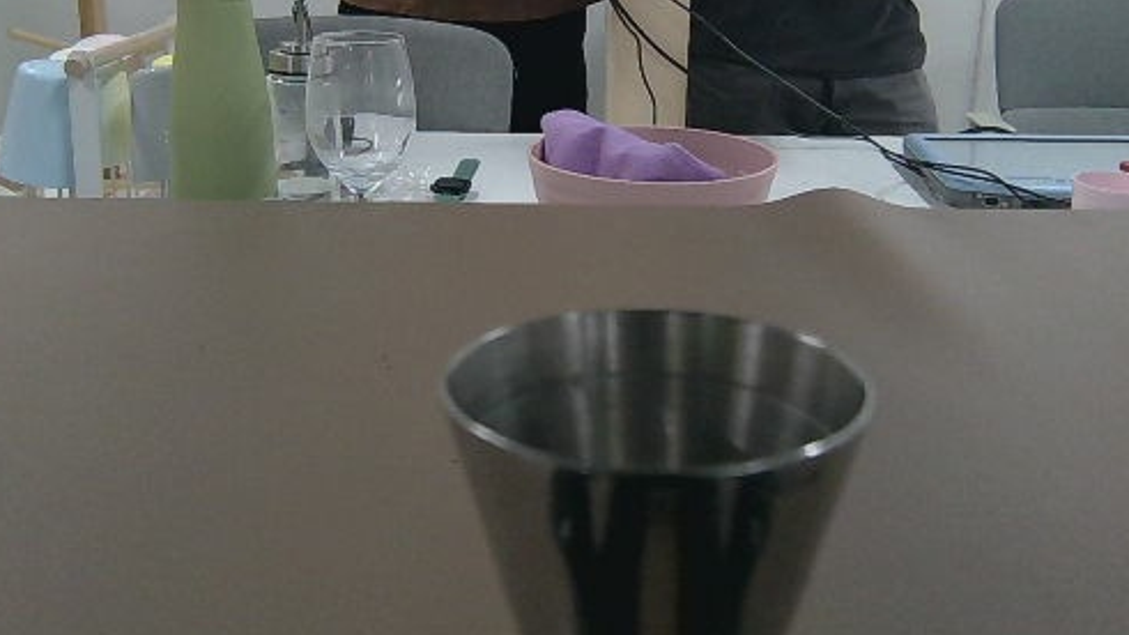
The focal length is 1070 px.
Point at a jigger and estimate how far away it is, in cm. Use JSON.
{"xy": [674, 599], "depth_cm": 16.3}
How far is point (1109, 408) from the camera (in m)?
0.411
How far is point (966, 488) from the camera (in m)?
0.354
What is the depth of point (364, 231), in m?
0.607
